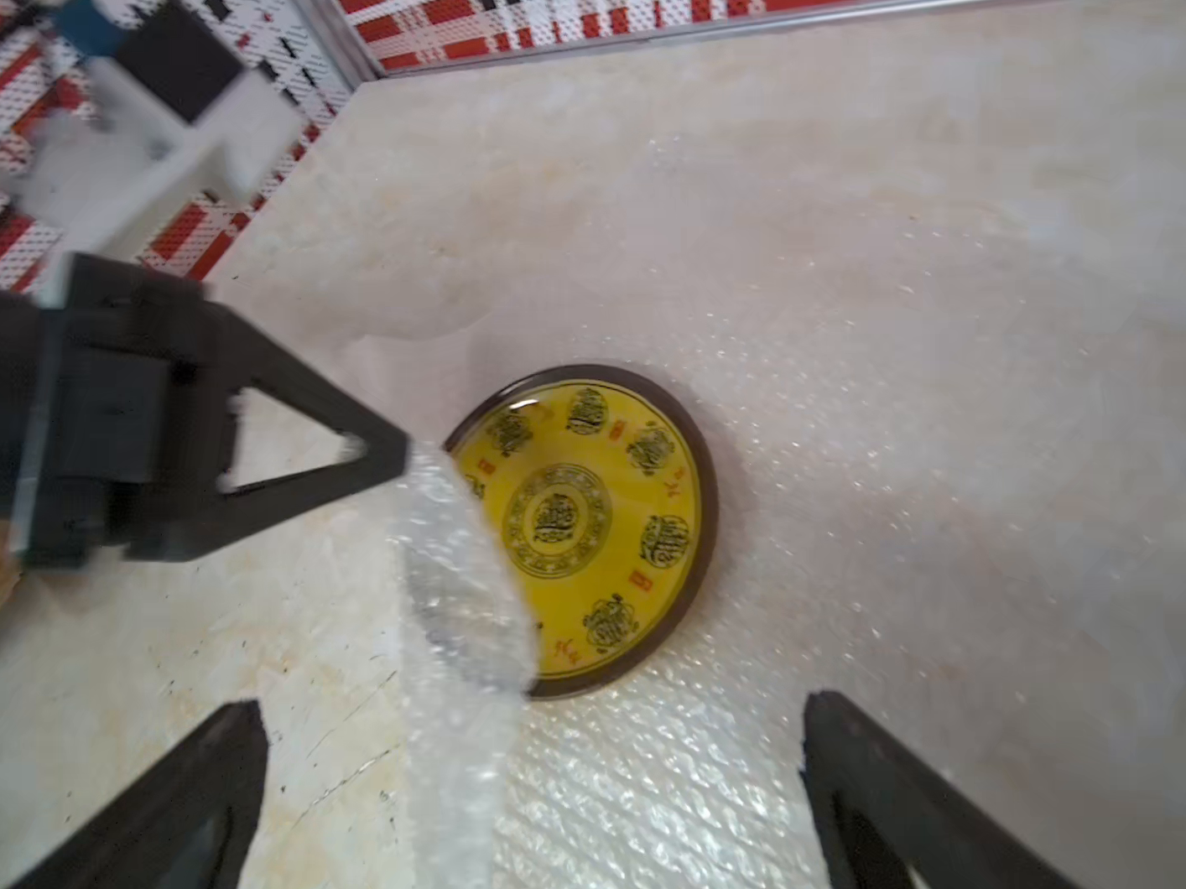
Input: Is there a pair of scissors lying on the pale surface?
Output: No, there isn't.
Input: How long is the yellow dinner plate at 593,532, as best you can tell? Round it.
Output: 0.15 m
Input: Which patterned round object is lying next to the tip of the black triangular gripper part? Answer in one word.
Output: Plate
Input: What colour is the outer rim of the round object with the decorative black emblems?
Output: Dark brown
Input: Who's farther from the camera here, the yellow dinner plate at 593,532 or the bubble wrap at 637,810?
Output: the yellow dinner plate
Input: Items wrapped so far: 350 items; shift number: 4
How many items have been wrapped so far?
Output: So far, 350 items have been wrapped.
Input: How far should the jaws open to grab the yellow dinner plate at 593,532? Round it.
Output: 0.10 m
